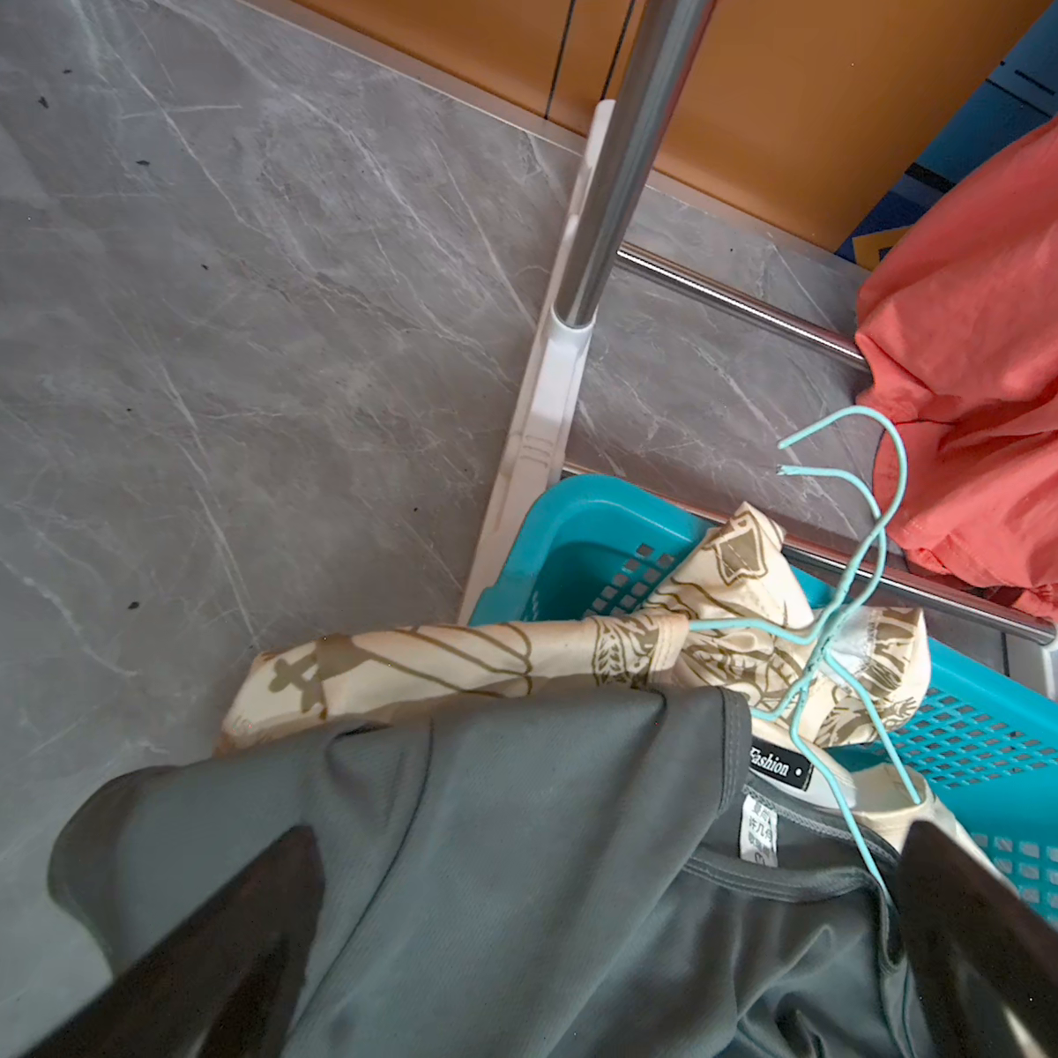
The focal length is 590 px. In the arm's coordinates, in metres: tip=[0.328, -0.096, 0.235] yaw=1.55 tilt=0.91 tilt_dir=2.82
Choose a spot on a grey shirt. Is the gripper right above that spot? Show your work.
Grey shirt: pixel (520, 870)
Spot straight below the gripper: (502, 819)
Gap right in the picture ≈ 0.008 m
Gap up in the picture ≈ -0.014 m
Picture right, in the arm's axes = (cos(yaw), sin(yaw)) = (cos(1.55), sin(1.55)) = (0.021, 1.000)
Picture up, in the arm's axes = (-sin(yaw), cos(yaw)) = (-1.000, 0.021)
Move = gap right * picture right + gap up * picture up = 0.008 * (0.021, 1.000) + (-0.014) * (-1.000, 0.021) = (0.014, 0.008) m
Target = tip + move = (0.328, -0.096) + (0.014, 0.008) = (0.342, -0.088) m
Length of the move = sqrt(0.014^2 + 0.008^2) = 0.016 m
Lined up (within 0.02 m)? 0.016 < 0.02, so yes
